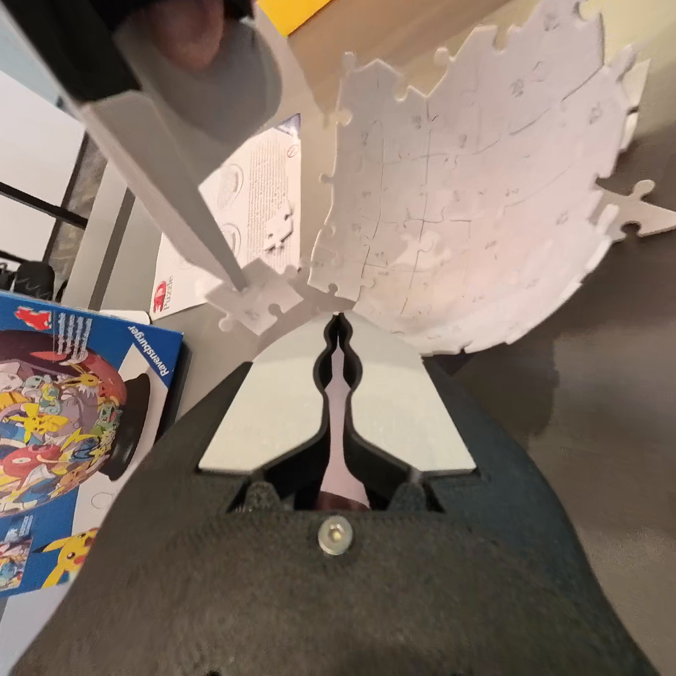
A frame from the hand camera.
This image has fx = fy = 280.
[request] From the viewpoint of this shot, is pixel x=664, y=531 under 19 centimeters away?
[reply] Yes.
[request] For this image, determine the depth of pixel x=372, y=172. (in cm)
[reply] 12.9 centimeters.
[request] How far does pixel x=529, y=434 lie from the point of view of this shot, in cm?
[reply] 11.6 centimeters.
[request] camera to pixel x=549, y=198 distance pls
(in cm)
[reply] 10.0 centimeters.
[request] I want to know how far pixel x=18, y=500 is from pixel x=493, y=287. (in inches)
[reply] 12.0 inches.
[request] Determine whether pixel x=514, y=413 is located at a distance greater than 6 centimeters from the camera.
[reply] Yes.
